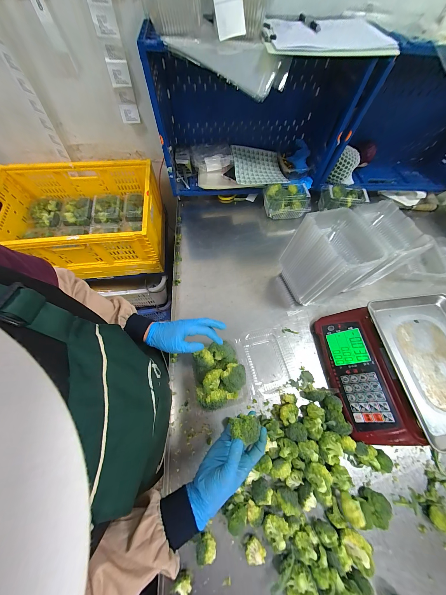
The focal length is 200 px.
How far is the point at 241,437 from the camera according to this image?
1.156 ft

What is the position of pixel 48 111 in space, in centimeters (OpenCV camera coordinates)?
(-59.1, -63.0, 67.3)

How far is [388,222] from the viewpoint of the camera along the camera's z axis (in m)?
0.560

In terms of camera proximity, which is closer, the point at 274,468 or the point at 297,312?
the point at 274,468

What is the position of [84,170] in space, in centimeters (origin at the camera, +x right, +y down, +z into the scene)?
(-56.0, -51.6, 80.5)

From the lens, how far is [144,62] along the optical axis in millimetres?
490

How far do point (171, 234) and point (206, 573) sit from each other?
3.816 feet

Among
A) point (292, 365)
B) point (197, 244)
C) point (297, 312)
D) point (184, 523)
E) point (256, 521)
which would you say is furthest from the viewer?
point (197, 244)

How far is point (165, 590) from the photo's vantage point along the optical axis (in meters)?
0.384

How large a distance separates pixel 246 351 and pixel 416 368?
398 millimetres

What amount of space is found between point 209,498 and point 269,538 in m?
0.222

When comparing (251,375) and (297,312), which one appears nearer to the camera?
(251,375)

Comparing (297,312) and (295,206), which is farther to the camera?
(295,206)

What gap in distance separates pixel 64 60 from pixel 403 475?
56.15 inches

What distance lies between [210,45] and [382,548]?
1165 millimetres

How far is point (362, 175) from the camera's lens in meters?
0.856

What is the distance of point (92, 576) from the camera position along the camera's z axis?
0.836 feet

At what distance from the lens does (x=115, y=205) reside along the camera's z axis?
35.80 inches

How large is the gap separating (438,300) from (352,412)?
0.371m

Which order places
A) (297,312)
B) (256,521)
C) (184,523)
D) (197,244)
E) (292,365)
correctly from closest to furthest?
1. (184,523)
2. (256,521)
3. (292,365)
4. (297,312)
5. (197,244)

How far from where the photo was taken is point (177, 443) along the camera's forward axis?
1.608 ft

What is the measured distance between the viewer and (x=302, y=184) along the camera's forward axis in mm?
799

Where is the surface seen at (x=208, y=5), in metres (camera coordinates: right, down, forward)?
(-0.035, -0.682, 0.464)
